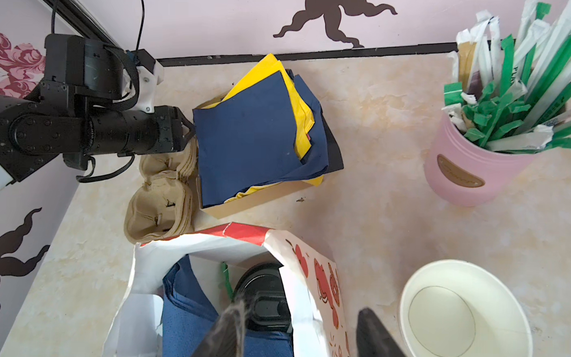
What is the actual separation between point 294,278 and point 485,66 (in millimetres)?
262

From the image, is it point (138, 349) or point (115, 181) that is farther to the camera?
point (115, 181)

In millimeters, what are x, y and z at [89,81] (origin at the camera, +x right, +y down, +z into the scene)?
(-226, -105, 320)

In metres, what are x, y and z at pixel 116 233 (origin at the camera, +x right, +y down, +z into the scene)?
(-0.338, 0.102, 0.564)

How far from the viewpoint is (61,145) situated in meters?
0.30

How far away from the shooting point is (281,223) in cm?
46.6

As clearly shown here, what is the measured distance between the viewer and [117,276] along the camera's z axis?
52.8 cm

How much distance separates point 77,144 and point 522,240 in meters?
0.56

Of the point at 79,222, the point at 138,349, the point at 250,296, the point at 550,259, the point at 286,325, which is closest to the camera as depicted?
the point at 138,349

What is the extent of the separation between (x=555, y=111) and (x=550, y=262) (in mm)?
192

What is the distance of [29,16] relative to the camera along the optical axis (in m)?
0.58

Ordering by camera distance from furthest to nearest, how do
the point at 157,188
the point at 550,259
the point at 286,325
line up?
the point at 157,188
the point at 550,259
the point at 286,325

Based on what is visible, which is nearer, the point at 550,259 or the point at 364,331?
the point at 364,331

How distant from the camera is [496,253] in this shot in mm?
359

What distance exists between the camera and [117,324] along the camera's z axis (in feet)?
0.66

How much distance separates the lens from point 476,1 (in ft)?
1.46

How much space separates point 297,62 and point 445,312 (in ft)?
1.60

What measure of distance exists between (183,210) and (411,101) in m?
0.43

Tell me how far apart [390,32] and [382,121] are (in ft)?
0.62

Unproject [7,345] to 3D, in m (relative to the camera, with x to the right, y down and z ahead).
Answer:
(-0.524, 0.295, 0.545)

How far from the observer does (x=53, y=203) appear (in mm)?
665

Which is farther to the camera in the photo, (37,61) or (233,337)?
(37,61)

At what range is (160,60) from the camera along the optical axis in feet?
2.44
